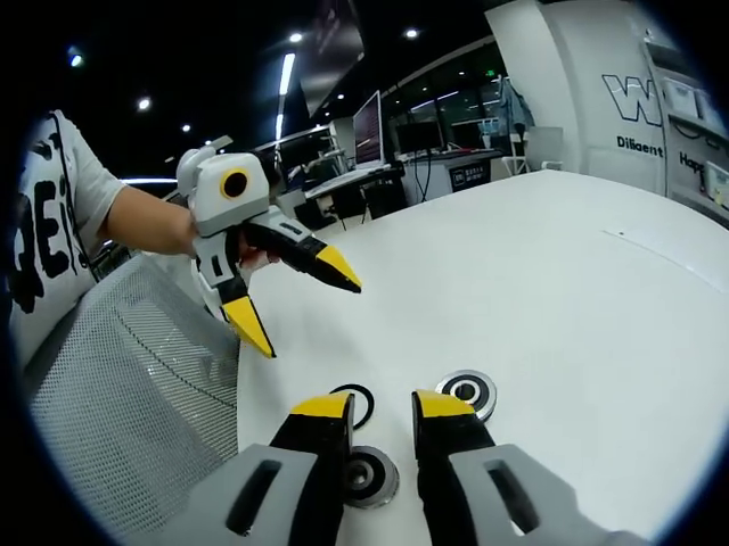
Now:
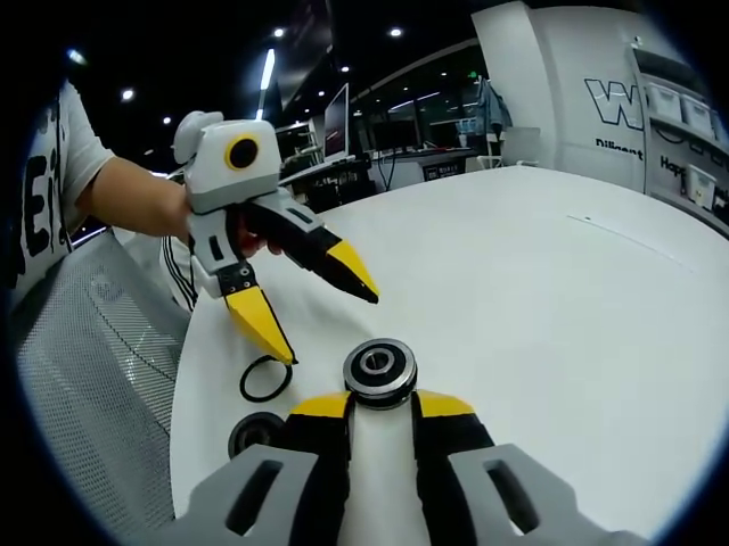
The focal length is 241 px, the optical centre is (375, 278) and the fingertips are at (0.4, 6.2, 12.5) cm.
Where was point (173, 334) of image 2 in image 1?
[209, 346]
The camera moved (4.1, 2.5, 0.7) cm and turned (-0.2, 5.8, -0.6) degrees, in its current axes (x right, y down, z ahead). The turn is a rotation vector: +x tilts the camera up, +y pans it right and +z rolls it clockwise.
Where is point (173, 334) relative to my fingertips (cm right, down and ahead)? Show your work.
Same point in image 1: (209, 346)
Lens distortion: too large to triangulate
Depth: about 21.1 cm
Right of the camera: about -24.6 cm
Down from the camera: about 6.8 cm
From the fingertips = (right, down, depth) - fingertips = (-24.6, 6.8, 21.1) - (0.4, 6.2, 12.5) = (-25.0, 0.6, 8.6) cm
Between the fingers? no
